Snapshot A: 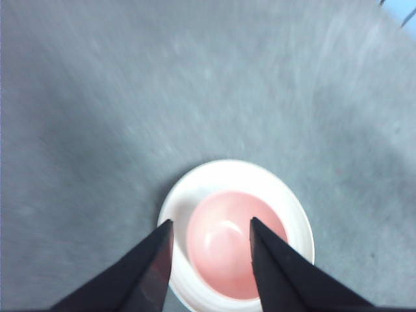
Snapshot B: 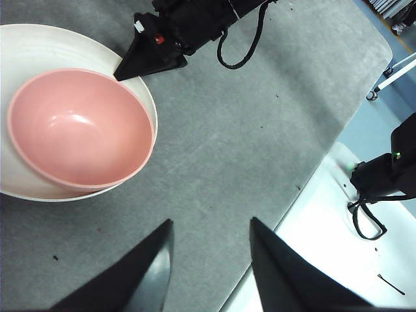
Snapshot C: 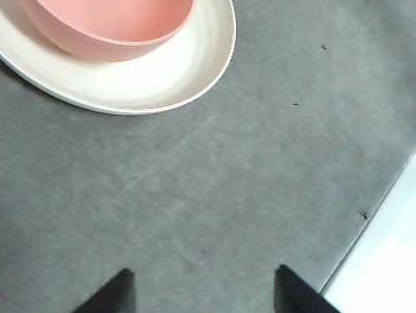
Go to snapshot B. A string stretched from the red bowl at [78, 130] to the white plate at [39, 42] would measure 0.095 metres.
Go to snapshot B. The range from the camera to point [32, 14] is 0.350 metres.
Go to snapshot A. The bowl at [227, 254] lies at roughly 0.375 metres from the camera.
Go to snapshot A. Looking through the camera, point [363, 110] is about 0.566 metres away.
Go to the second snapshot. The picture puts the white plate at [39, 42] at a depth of 0.300 metres.
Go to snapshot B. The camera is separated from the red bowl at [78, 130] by 0.315 metres.
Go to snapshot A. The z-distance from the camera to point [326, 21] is 0.657 metres.
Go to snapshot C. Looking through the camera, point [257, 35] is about 0.472 metres away.
